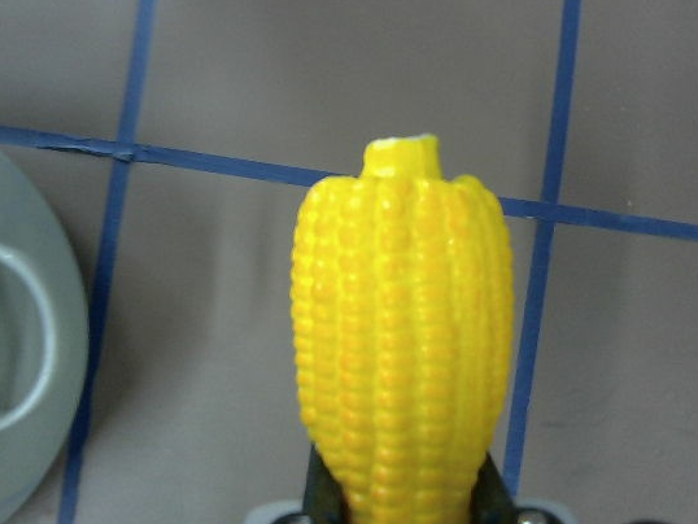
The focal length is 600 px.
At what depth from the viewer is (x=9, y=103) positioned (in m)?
0.34

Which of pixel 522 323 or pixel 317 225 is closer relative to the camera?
pixel 317 225

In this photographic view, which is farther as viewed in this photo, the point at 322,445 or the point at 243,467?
the point at 243,467

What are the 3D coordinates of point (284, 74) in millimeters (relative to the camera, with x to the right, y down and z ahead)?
(-37, -107, 342)

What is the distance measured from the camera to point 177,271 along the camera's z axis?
1.117ft

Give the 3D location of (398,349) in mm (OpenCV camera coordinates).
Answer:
(10, 18, 125)

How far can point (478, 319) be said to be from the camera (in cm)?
12.8

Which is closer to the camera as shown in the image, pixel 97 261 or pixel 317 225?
pixel 317 225

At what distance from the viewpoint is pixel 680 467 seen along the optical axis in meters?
0.34

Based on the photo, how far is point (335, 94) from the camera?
342 mm

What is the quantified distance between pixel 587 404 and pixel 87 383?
0.921 feet

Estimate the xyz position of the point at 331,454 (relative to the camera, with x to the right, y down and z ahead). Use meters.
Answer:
(-0.004, 0.043, 0.136)

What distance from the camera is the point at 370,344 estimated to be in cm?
12.7

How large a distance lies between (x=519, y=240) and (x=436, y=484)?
0.23m

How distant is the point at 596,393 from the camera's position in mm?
337

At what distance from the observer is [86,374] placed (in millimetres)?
340

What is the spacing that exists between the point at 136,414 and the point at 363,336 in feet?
0.84

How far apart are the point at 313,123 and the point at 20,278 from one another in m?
0.17

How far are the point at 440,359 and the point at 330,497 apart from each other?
38 mm

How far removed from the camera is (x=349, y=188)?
13.2 centimetres

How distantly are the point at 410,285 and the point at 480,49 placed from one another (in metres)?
0.26
